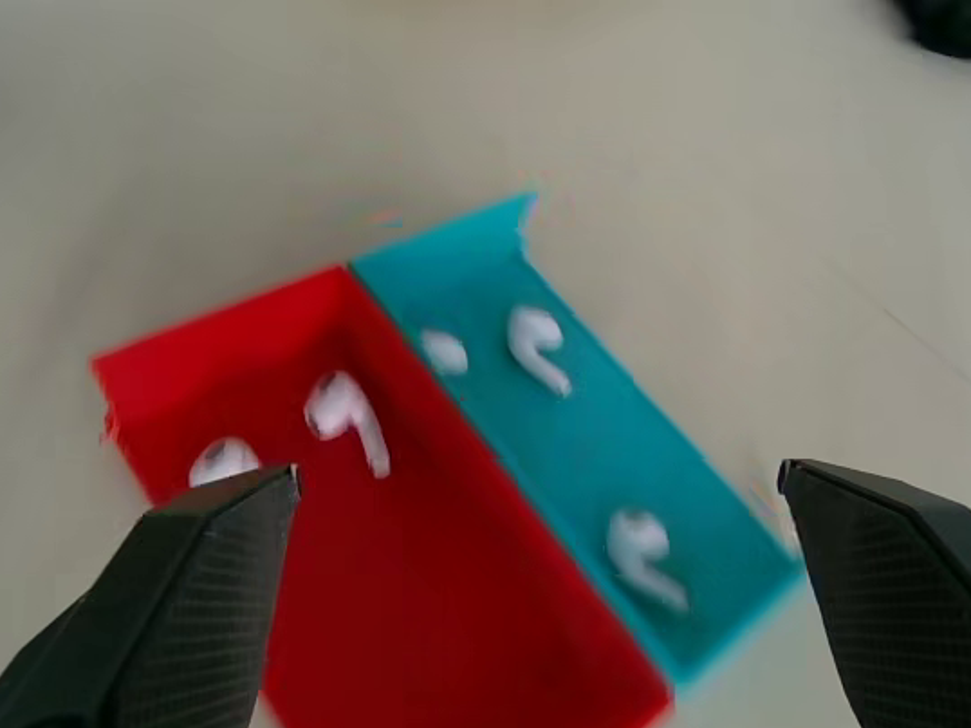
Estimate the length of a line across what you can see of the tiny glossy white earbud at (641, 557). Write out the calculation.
Physical size ≈ 3.1 cm
Opposite edges: (626, 510), (657, 602)
Size in pixels = sqrt((657 - 626)^2 + (602 - 510)^2) = 97 px
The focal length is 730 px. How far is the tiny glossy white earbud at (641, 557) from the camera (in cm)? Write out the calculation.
Distance = focal length * physical size / size in pixels = 730 * 3.1 / 97 = 23.3 cm
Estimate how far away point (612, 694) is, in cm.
19.5
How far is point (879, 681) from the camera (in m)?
0.079
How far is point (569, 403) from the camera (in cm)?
26.0
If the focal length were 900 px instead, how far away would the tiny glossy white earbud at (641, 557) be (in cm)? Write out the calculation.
Distance = focal length * physical size / size in pixels = 900 * 3.1 / 97 = 28.8 cm
